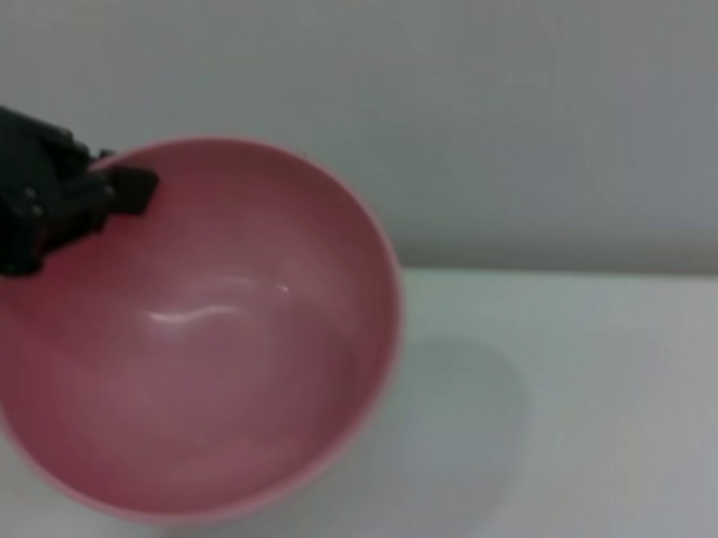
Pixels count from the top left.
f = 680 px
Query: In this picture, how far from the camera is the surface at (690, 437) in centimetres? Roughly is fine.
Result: 34
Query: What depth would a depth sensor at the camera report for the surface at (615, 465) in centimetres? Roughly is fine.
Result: 34
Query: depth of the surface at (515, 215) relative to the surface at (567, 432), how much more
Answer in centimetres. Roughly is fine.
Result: 10
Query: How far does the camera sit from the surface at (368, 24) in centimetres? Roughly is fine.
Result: 42
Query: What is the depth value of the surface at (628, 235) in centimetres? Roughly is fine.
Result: 44
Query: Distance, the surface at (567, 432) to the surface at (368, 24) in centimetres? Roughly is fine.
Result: 26
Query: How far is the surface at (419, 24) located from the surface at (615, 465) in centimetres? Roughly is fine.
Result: 27
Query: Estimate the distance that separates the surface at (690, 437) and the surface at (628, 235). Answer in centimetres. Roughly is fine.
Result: 14
